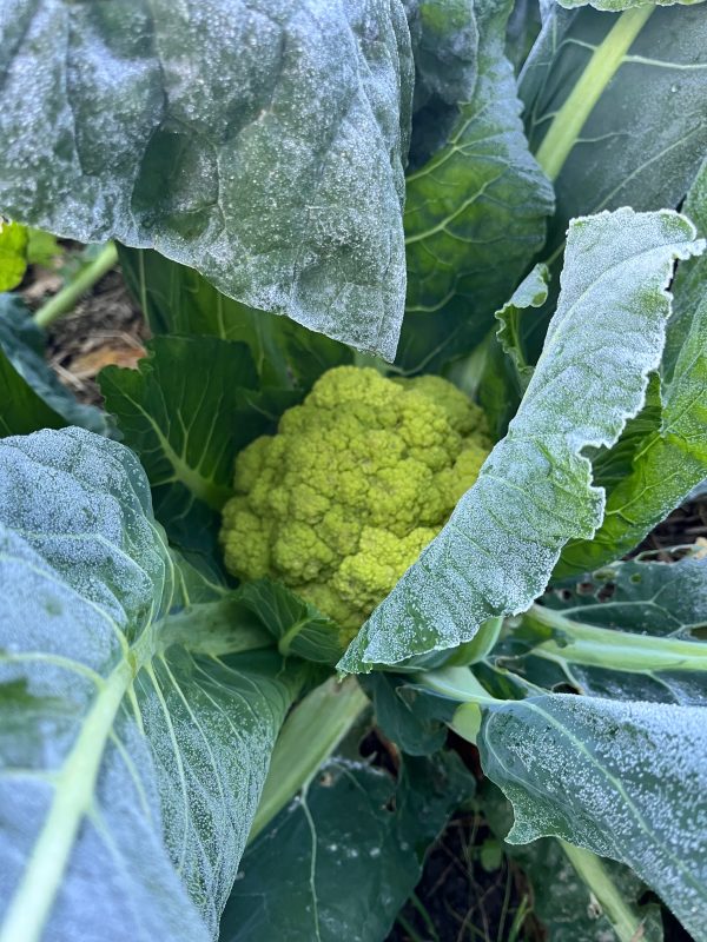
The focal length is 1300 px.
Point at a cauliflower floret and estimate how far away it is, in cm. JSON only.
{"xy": [352, 486], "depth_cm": 66.3}
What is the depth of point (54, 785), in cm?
45.0
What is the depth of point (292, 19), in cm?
52.0
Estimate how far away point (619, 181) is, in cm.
69.4
